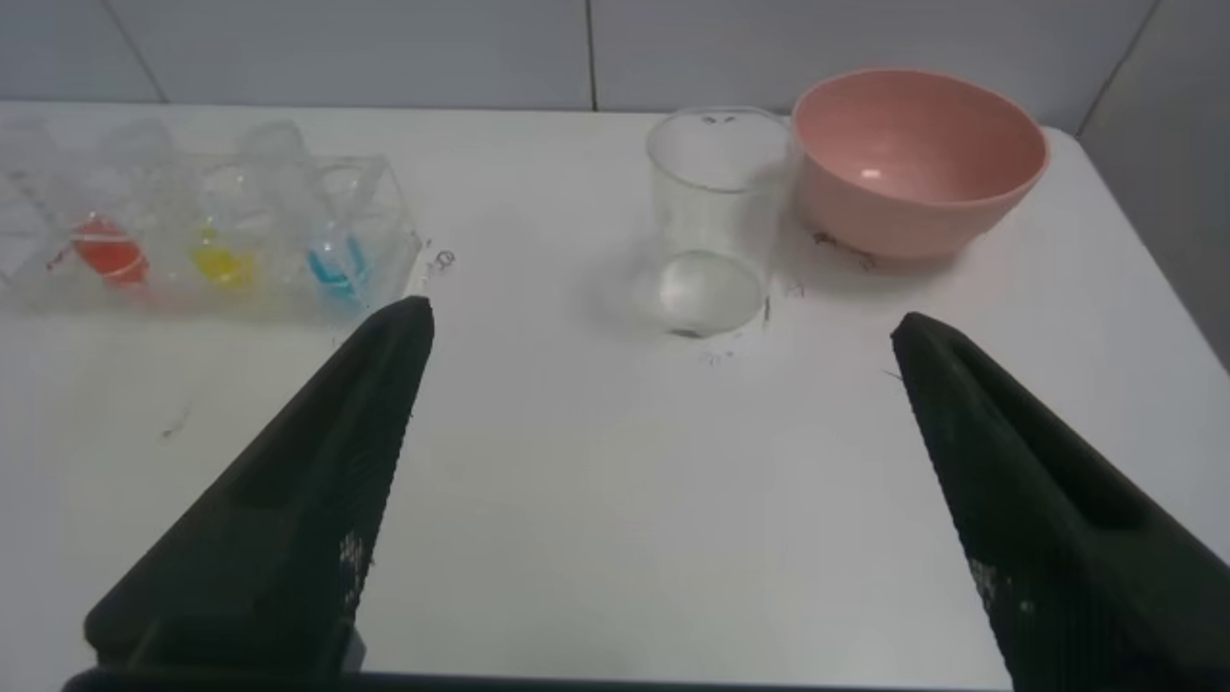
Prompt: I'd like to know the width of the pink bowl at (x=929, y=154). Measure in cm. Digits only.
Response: 13.8

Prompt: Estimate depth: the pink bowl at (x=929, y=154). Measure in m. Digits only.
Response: 0.429

